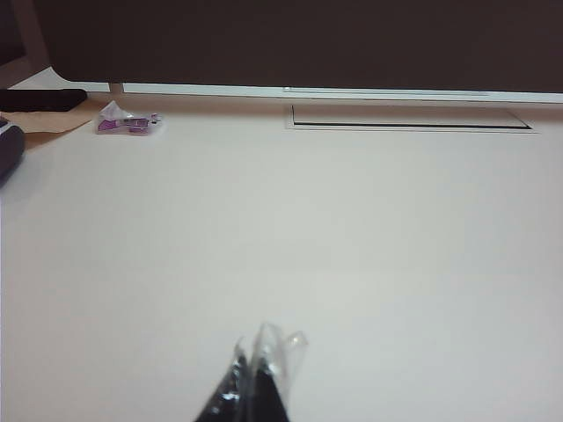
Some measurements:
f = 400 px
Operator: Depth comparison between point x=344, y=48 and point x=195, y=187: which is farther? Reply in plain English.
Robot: Point x=344, y=48 is the more distant one.
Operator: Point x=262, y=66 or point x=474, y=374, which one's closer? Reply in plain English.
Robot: Point x=474, y=374, it seems.
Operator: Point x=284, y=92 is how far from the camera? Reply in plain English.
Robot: It's about 71.7 cm away.
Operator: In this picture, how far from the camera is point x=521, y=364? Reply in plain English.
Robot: I'd estimate 26.0 cm.
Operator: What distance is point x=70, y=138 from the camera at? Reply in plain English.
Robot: About 53.8 cm.
